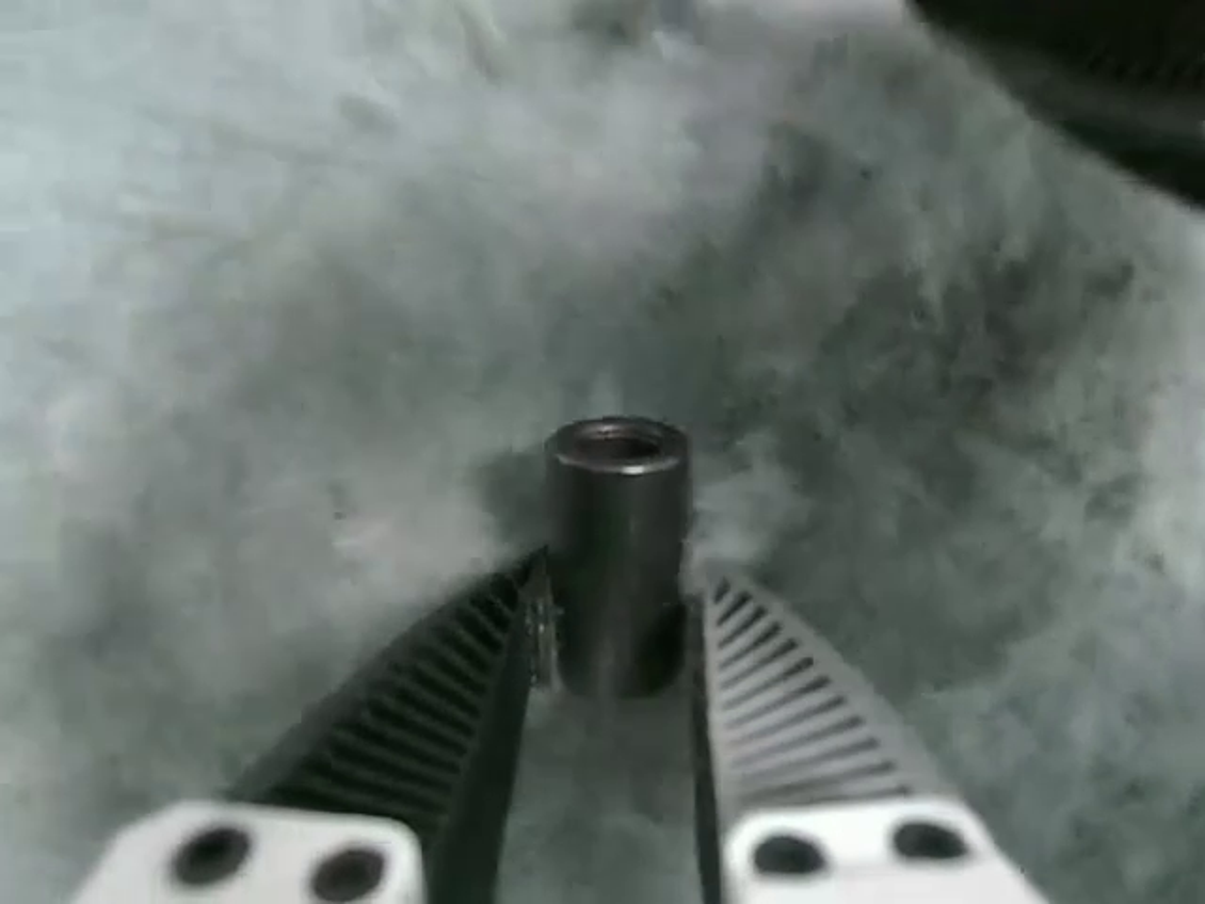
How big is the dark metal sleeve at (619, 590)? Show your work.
True size: about 3.9 cm
Opposite edges: (619, 417), (619, 695)
Size in the image = 695 - 417 = 278 px
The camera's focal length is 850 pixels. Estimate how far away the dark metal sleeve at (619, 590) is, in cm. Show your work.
Distance from the camera = focal length * true size / size in the image = 850 * 3.9 / 278 = 11.9 cm
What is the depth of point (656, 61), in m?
0.141
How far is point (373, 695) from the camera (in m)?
0.098
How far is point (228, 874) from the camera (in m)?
0.073
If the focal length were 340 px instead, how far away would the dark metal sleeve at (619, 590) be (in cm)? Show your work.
Distance from the camera = focal length * true size / size in the image = 340 * 3.9 / 278 = 4.8 cm
